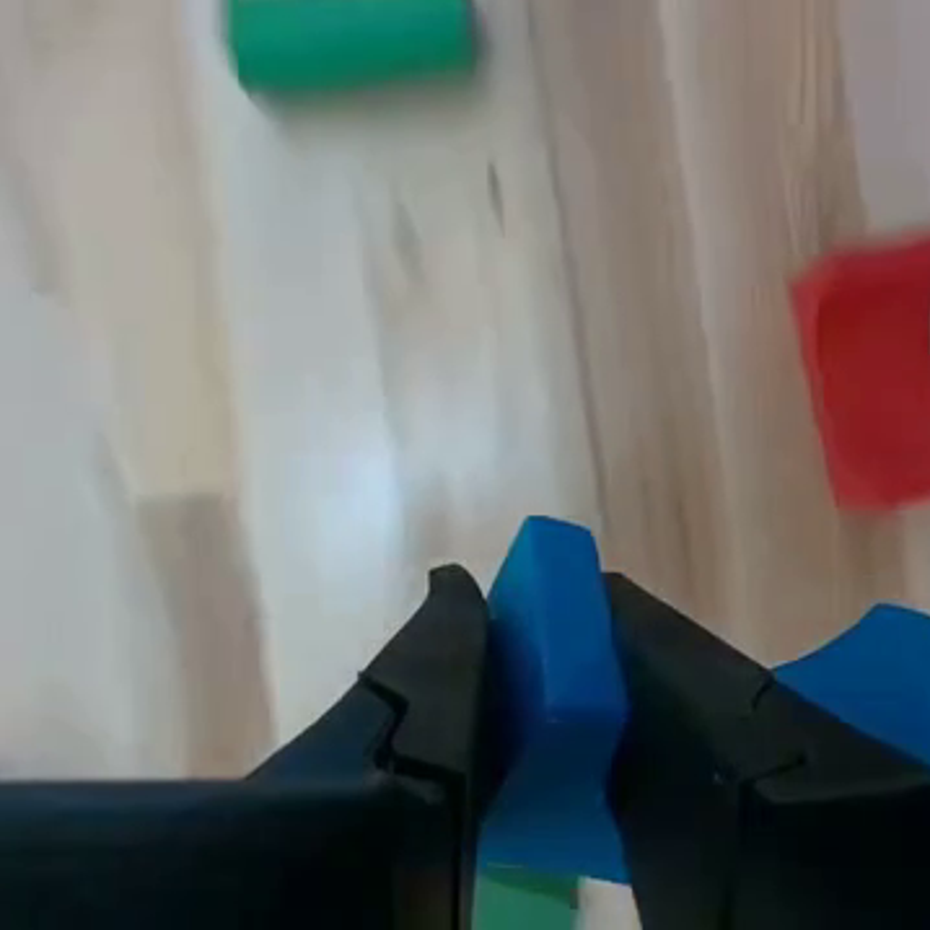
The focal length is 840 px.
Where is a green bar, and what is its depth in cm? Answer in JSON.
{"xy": [317, 45], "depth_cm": 20.8}
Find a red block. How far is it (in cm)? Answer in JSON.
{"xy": [902, 459], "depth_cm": 19.0}
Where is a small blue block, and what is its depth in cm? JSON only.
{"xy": [545, 830], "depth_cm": 9.1}
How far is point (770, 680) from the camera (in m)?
0.074
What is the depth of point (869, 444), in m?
0.200
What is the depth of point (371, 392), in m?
0.232
